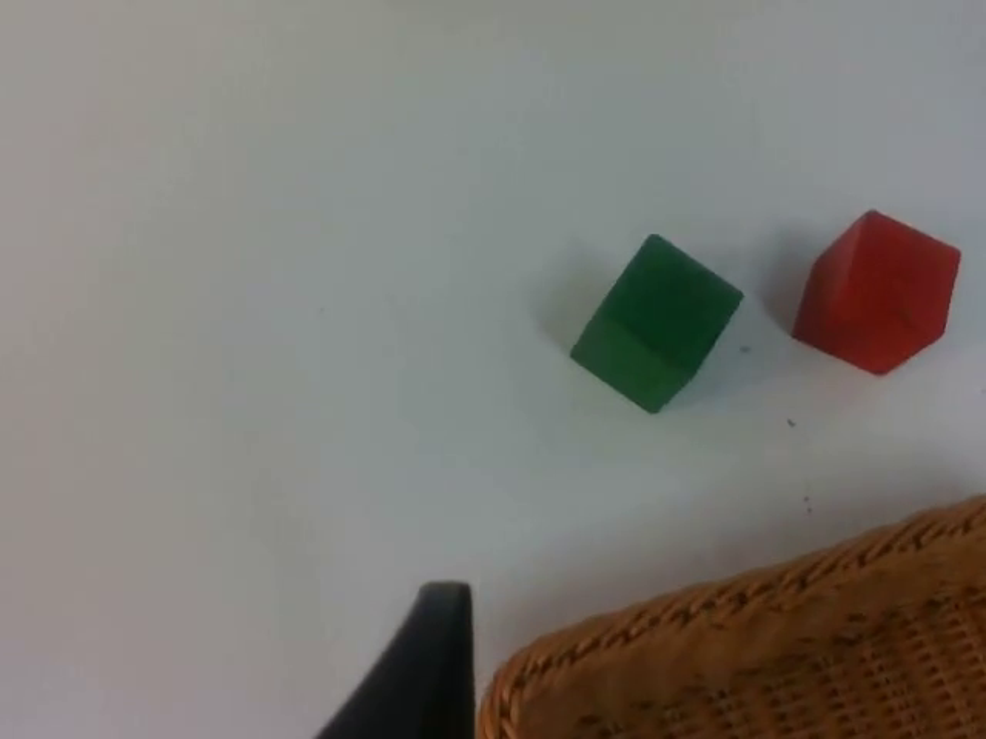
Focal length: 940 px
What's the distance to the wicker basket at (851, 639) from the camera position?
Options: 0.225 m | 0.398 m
0.398 m

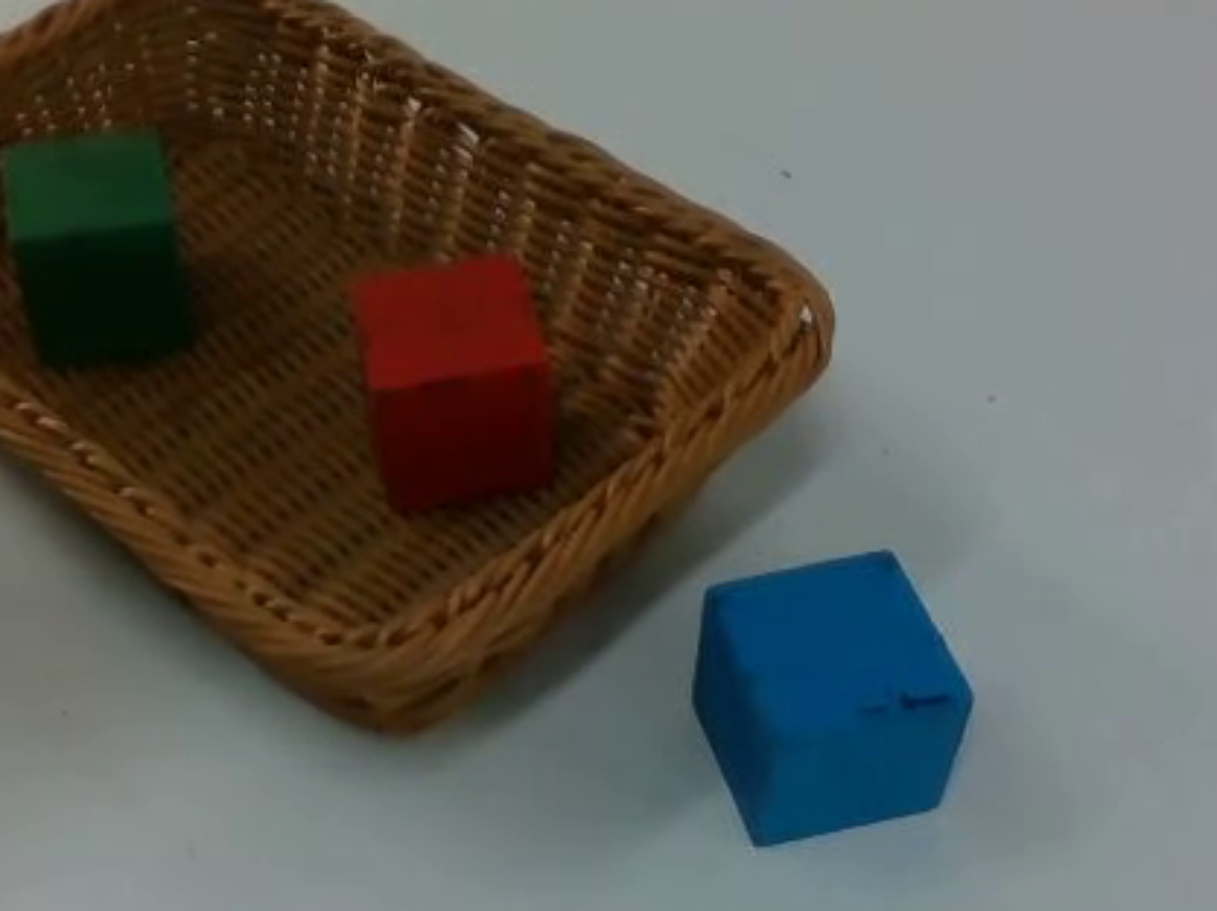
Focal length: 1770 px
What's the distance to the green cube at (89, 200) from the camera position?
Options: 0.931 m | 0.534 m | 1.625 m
0.534 m

